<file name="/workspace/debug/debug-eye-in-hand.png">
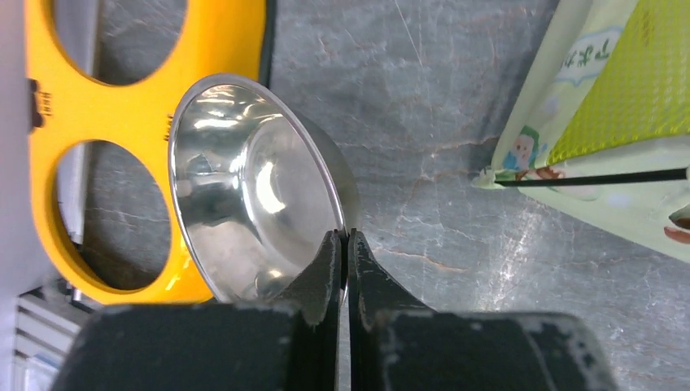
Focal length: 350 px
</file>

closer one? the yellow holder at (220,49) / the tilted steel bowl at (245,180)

The tilted steel bowl.

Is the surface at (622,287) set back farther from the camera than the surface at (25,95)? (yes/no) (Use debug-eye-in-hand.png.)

No.

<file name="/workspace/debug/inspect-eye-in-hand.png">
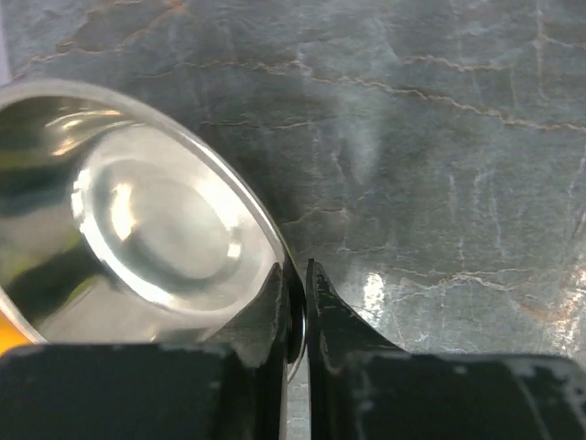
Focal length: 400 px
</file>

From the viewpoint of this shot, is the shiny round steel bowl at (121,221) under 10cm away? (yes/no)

No.

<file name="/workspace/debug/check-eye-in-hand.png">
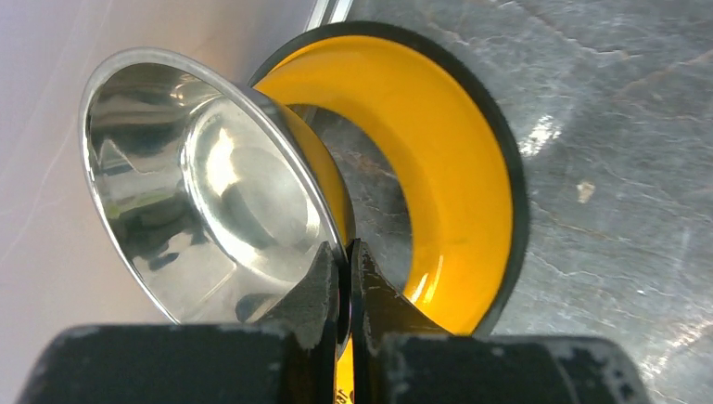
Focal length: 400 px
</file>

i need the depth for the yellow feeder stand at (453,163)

17.9cm.

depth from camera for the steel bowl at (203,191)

20.0cm.

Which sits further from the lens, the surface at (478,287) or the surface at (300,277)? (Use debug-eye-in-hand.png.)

The surface at (478,287).

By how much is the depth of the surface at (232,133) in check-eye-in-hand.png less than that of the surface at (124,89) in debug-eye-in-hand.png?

7.2cm.

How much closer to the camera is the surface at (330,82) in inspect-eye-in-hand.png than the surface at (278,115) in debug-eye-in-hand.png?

3.9cm.

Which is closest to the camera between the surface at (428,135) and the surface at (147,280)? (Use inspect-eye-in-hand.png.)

The surface at (428,135).

